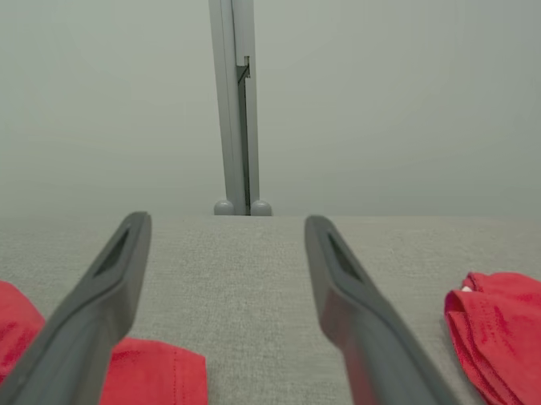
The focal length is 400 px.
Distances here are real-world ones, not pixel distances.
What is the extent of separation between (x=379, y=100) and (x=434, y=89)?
82 millimetres

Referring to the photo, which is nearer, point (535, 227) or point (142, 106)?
point (535, 227)

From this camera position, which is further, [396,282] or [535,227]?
[535,227]

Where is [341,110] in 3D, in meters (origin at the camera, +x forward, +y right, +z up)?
(0.652, 0.114, 0.152)

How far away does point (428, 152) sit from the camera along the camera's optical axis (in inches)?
26.40

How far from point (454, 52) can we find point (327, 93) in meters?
0.191

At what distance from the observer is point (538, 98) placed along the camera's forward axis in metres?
0.618

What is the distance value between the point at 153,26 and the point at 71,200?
38.1 centimetres

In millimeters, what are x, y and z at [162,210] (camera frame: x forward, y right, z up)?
(750, -213, -14)

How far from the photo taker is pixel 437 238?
38.6 cm

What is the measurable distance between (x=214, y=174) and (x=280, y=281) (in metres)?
0.433

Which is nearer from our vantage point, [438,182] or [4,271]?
[4,271]

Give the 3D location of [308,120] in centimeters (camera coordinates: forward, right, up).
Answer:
(66.4, 6.1, 13.9)

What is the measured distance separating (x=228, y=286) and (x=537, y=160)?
0.592 metres

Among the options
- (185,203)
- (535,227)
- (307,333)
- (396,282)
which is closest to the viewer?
(307,333)

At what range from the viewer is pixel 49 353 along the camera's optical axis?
62 millimetres

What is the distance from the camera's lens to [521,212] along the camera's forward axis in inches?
27.53

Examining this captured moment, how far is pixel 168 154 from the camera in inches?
27.62

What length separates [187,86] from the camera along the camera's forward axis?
0.648 meters

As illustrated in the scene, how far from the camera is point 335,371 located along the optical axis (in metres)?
0.234

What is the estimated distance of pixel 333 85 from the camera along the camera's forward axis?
25.01 inches

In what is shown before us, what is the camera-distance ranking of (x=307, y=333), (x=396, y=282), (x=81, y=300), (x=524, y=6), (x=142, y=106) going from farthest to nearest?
(x=142, y=106) > (x=524, y=6) > (x=396, y=282) > (x=307, y=333) > (x=81, y=300)

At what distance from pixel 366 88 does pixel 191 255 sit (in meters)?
0.425
